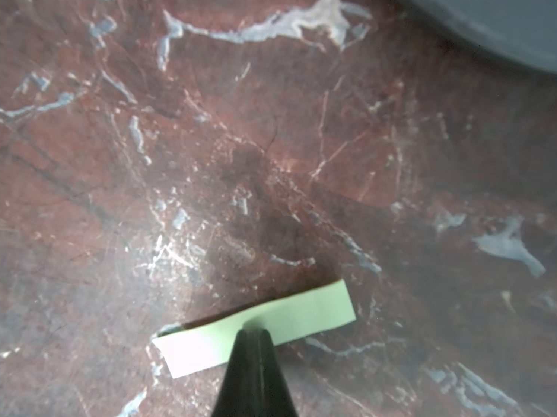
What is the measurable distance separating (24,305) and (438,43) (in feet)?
0.570

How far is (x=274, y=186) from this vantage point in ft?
0.284

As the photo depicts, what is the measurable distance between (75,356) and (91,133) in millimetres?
87

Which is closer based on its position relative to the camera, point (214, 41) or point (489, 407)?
point (214, 41)

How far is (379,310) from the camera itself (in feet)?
0.322

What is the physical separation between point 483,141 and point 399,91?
31 mm

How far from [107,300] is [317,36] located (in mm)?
116

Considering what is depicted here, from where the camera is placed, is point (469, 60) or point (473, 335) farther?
point (473, 335)

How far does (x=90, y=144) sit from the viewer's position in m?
0.081

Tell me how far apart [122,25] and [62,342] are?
117 mm

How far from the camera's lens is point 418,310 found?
99 mm

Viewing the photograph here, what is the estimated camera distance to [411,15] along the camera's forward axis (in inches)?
3.05

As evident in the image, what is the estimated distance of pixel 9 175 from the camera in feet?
0.268

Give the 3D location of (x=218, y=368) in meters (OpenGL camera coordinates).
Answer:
(-0.025, -0.060, -0.101)

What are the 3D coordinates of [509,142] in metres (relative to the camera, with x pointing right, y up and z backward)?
(0.072, 0.020, -0.087)

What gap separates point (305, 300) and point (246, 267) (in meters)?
0.025

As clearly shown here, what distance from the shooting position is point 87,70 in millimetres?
76

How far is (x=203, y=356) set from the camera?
100 mm

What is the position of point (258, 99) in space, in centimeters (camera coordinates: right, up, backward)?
(-0.7, 3.3, -8.0)

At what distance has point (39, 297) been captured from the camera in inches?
3.63
